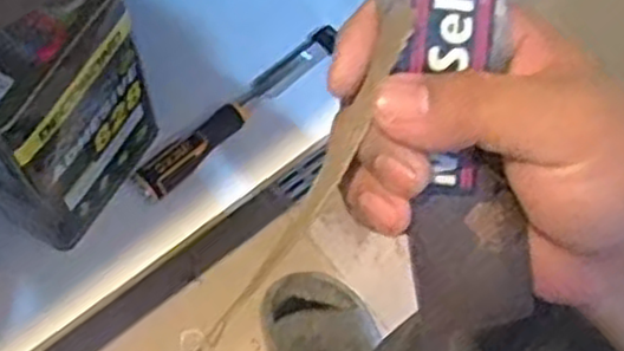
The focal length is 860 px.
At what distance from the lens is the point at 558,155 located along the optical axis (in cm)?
26.2

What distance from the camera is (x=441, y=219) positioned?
11.45 inches

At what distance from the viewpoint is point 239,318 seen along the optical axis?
95.9 cm

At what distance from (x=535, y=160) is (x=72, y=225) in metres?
0.58

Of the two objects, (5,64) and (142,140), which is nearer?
(5,64)

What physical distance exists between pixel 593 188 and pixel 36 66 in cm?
46.2

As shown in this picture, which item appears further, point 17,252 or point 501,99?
point 17,252

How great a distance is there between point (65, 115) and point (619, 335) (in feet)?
1.56

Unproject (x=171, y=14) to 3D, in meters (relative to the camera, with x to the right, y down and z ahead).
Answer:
(-0.150, -0.173, 0.910)

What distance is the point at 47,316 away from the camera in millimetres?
814

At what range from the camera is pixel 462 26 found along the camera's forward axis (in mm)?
281

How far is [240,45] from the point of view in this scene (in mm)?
933

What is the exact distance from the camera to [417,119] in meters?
0.26

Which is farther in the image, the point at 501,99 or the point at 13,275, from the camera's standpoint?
the point at 13,275

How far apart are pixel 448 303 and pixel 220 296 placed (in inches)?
26.95

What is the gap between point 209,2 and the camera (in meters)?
0.91

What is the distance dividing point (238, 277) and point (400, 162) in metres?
0.71

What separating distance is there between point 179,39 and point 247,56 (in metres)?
0.08

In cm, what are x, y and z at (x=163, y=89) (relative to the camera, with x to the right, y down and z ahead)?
(-16.3, -9.5, 93.3)

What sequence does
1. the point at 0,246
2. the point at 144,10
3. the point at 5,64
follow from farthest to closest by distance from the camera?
the point at 144,10 → the point at 0,246 → the point at 5,64

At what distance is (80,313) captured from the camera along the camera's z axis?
828 mm

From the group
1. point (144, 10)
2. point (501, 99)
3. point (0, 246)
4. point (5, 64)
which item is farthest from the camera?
point (144, 10)

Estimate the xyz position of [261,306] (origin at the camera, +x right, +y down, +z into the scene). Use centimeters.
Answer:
(-5.5, 14.4, 93.7)
